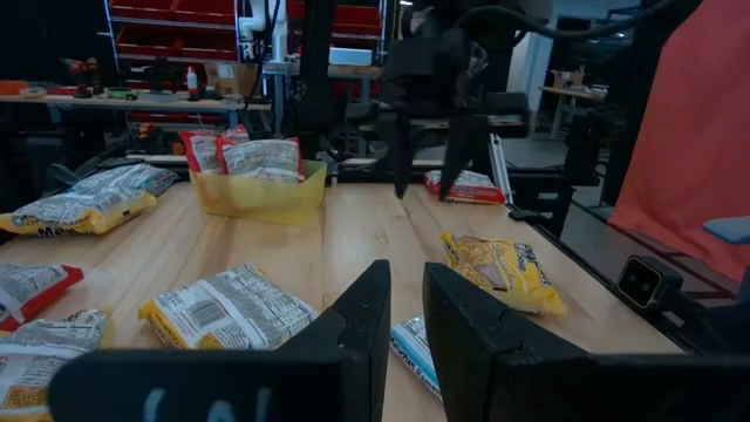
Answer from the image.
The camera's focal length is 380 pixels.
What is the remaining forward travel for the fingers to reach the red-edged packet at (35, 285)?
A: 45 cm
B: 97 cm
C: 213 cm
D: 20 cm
D

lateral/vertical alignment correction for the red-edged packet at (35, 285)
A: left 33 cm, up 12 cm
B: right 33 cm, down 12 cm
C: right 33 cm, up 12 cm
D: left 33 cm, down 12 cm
D

